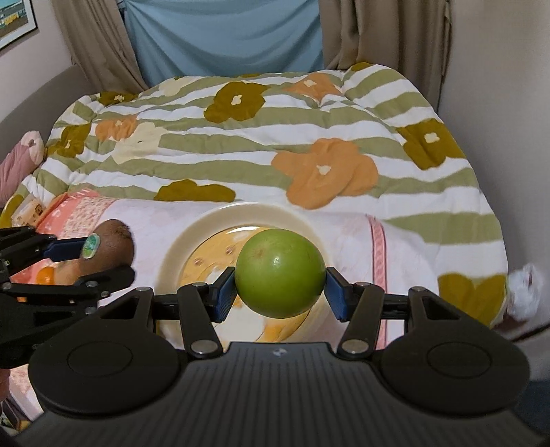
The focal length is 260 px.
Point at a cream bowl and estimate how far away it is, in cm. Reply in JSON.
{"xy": [193, 234], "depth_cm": 31.3}
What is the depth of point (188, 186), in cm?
68.7
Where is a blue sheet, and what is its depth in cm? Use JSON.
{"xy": [223, 34], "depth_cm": 116.4}
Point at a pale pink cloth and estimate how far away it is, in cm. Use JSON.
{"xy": [155, 217], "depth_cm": 37.2}
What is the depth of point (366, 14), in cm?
77.8
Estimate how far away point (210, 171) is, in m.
0.707
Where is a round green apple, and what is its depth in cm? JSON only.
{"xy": [280, 273], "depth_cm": 11.3}
